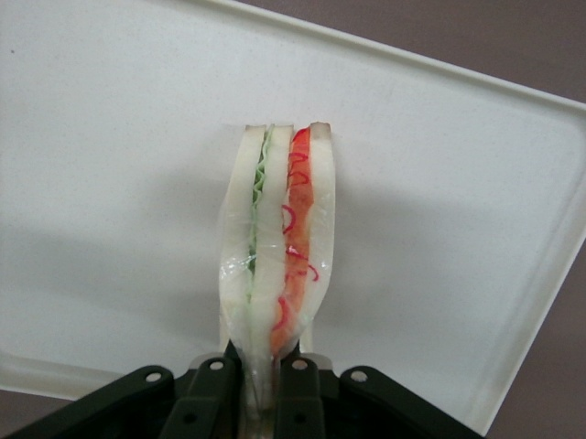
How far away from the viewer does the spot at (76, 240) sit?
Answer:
Around 22.3 cm
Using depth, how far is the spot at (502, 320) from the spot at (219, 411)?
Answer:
Around 23.3 cm
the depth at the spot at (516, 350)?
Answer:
Around 25.9 cm
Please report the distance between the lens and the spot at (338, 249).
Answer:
Around 23.1 cm
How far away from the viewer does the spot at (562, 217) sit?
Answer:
Around 23.1 cm
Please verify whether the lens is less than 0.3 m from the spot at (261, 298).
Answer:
Yes
